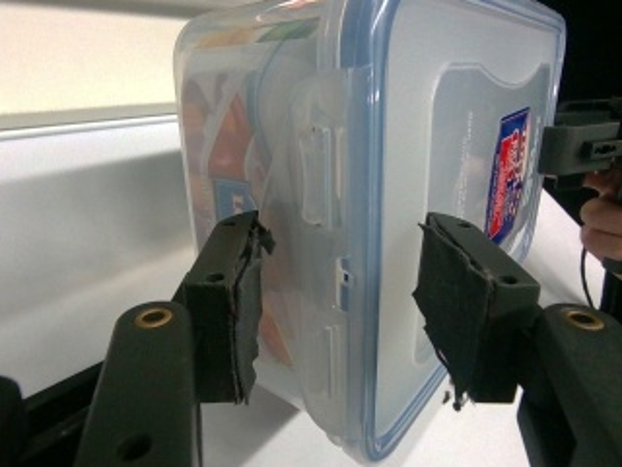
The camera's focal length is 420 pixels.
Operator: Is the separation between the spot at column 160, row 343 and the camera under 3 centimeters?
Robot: nope
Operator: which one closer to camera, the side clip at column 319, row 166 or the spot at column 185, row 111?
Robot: the side clip at column 319, row 166
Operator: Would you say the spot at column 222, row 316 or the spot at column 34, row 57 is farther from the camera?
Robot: the spot at column 34, row 57
